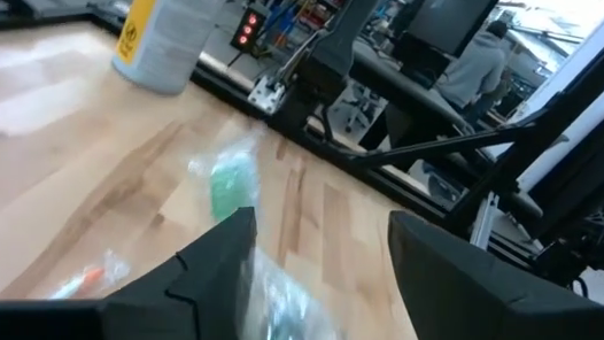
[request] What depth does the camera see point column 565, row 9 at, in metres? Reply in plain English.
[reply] Its depth is about 4.206 m.
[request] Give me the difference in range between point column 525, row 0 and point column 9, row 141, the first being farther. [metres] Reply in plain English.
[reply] My estimate is 4.017 m.
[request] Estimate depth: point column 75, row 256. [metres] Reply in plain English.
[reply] Close to 0.254 m.
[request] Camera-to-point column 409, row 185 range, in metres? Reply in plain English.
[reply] Around 0.741 m.
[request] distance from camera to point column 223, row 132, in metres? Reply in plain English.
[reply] 0.523 m or so.
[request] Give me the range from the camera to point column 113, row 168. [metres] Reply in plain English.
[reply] Roughly 0.343 m from the viewpoint.
